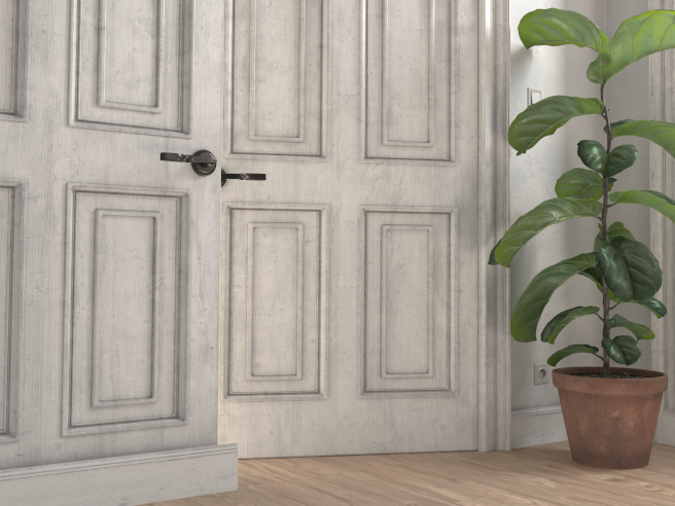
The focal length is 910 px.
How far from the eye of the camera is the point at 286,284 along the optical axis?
3.28 metres

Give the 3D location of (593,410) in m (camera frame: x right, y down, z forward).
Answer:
(0.86, 0.53, 3.08)

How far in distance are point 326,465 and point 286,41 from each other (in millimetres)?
1506

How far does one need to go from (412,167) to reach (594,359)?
3.79 feet

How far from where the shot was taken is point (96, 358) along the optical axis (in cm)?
258

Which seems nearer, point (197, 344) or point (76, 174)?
point (76, 174)

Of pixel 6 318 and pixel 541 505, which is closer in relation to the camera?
pixel 6 318

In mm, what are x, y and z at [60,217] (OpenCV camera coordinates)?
(-763, -98, 2514)

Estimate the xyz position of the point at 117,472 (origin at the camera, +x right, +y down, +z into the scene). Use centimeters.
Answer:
(-61, 61, 255)

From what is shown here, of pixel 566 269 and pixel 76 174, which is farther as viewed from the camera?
pixel 566 269

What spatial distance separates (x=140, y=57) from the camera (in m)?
2.68

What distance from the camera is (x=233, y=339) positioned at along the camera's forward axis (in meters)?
3.23

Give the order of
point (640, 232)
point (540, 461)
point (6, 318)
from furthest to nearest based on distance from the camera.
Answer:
1. point (640, 232)
2. point (540, 461)
3. point (6, 318)

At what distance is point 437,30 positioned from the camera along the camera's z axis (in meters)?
3.41

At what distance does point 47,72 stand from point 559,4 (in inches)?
83.6

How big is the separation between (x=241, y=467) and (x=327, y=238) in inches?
33.4

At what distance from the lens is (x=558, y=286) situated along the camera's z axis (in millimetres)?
3301

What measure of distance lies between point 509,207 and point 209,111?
4.08 feet

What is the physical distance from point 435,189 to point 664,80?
3.43 ft

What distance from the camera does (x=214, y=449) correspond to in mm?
2728

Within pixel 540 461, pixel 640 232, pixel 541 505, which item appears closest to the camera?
pixel 541 505

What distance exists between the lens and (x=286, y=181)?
326cm

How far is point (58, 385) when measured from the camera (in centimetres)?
251
